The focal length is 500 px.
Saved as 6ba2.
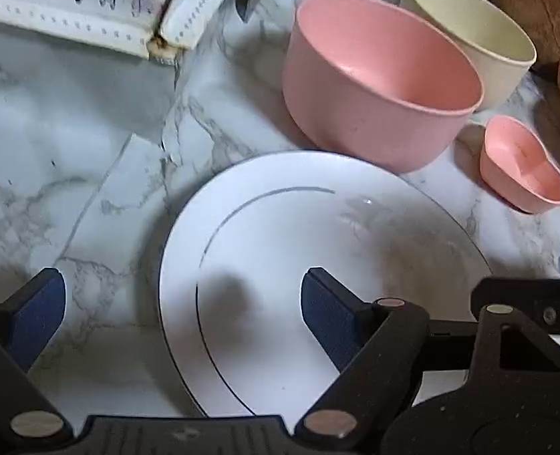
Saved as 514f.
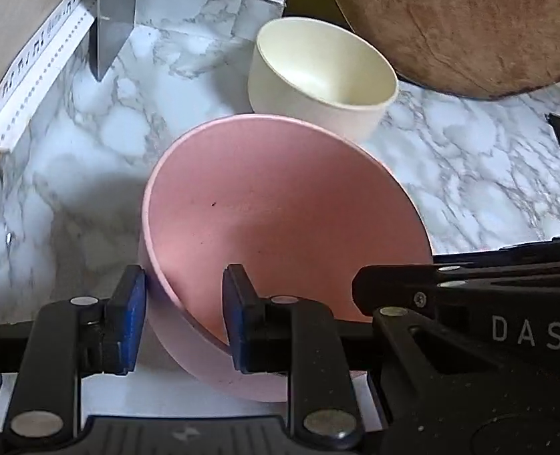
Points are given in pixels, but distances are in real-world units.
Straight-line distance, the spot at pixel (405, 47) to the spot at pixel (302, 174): 0.287 m.
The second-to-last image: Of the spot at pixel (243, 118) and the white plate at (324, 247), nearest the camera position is the white plate at (324, 247).
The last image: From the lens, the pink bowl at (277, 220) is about 0.231 m away.
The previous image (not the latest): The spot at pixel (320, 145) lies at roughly 0.261 m from the camera.
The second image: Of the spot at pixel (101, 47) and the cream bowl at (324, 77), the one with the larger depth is the cream bowl at (324, 77).
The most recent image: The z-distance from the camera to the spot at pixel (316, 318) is 0.103 m.
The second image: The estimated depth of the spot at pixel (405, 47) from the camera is 0.441 m.
